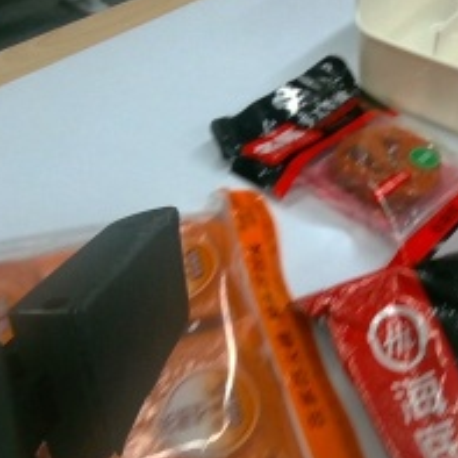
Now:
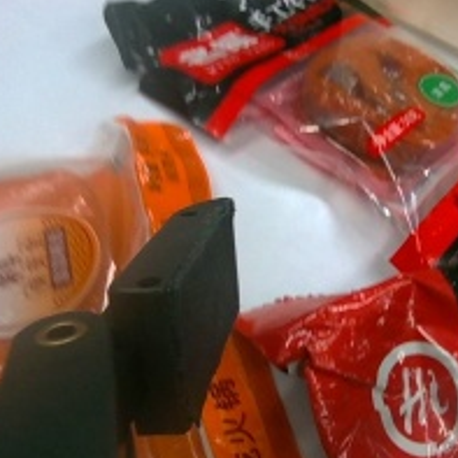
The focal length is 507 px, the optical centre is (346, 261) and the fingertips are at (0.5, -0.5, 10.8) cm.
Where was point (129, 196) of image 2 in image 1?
[229, 233]
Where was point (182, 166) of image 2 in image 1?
[258, 215]
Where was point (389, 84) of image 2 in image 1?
[388, 157]
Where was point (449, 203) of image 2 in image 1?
[427, 230]
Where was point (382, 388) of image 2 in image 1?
[374, 332]
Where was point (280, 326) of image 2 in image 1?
[312, 297]
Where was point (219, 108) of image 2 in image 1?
[280, 179]
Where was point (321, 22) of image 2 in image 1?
[347, 117]
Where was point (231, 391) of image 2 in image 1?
[288, 339]
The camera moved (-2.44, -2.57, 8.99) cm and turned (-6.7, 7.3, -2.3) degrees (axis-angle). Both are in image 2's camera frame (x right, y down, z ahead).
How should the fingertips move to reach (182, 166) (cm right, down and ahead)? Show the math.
Same point in image 1: (258, 215)
Lens distortion: small, but there's too little parallax to triangulate reliably
Depth ~ 16.2 cm
Right of the camera = (x - centre x) * depth / focal length = (182 - 346) * 16.2 / 507 = -5.2 cm
Down from the camera = (y - centre y) * depth / focal length = (166 - 261) * 16.2 / 507 = -3.0 cm
Offset = (right, down, depth) - fingertips = (-5.2, -3.0, 16.2) - (0.5, -0.5, 10.8) = (-5.7, -2.5, 5.4) cm
Would closing now pinch that exact spot? no
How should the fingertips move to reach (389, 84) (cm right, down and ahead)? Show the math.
Same point in image 1: (388, 157)
Lens distortion: small
Corrected for the turn = (388, 157) rotated by (6.7, -7.3, 2.3) degrees = (329, 94)
Shift in x = 329 - 389 = -60 px
Pixels from centre = 329 - 346 = -17 px
Depth = (focal length * move right - pixels from centre * move ahead) / shift = (507 * (-2.44) - (-17) * 8.99) / (-60) = (-1237.08 - (-152.83)) / (-60) = -1084.25 / (-60) = 18.1 cm
Right of the camera = (x - centre x) * depth / focal length = (389 - 346) * 18.1 / 507 = 1.5 cm
Down from the camera = (y - centre y) * depth / focal length = (84 - 261) * 18.1 / 507 = -6.3 cm
Offset = (right, down, depth) - fingertips = (1.5, -6.3, 18.1) - (0.5, -0.5, 10.8) = (1.0, -5.8, 7.3) cm
Would closing now pinch that exact spot? no
